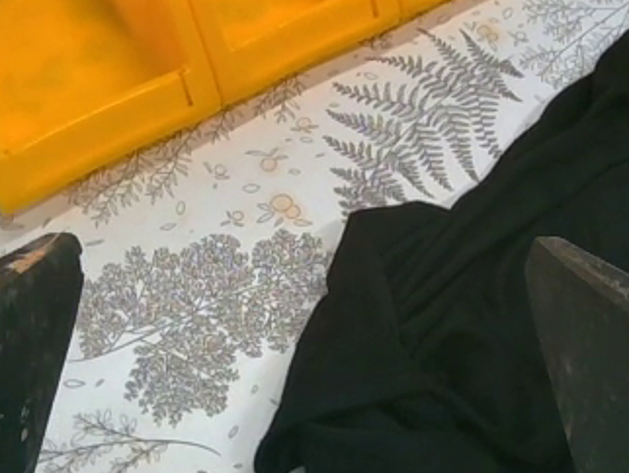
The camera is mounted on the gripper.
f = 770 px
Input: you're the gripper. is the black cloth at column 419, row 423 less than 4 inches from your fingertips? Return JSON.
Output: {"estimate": false}
